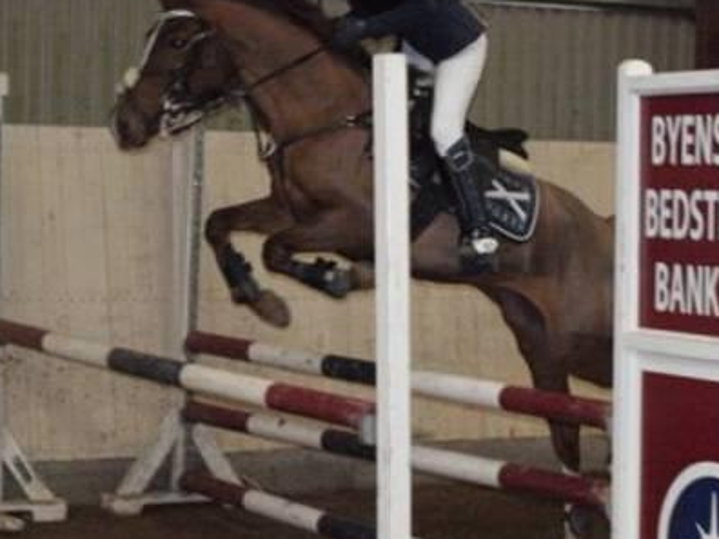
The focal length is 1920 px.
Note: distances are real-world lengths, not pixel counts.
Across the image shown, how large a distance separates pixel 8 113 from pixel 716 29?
379cm

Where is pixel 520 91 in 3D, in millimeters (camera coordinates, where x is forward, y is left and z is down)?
(10316, -860, -953)

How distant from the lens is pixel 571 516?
6.62 metres

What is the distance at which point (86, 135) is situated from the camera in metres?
8.07

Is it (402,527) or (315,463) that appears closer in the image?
(402,527)

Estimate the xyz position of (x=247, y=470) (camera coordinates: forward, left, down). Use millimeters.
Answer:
(8344, 483, 872)

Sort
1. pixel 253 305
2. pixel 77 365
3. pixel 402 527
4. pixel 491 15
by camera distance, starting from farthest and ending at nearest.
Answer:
1. pixel 491 15
2. pixel 77 365
3. pixel 253 305
4. pixel 402 527

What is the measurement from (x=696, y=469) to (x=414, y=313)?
4.23 m

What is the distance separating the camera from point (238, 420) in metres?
7.02

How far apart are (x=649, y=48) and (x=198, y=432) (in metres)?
4.20

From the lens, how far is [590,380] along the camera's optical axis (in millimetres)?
6798

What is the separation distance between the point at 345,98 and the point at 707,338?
6.13ft

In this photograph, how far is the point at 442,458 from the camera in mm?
5489

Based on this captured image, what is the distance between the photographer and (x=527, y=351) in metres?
6.79

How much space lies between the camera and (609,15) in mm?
10602

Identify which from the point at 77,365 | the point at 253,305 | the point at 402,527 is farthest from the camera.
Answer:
the point at 77,365

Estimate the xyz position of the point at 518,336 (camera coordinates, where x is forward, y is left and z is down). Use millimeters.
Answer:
(6758, -555, 234)

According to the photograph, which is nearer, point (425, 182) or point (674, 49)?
point (425, 182)

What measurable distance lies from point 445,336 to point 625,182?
4111 millimetres

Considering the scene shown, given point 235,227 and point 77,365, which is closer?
point 235,227

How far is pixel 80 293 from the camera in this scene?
7968 millimetres

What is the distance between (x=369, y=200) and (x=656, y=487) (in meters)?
1.55

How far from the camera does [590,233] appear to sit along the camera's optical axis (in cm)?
669
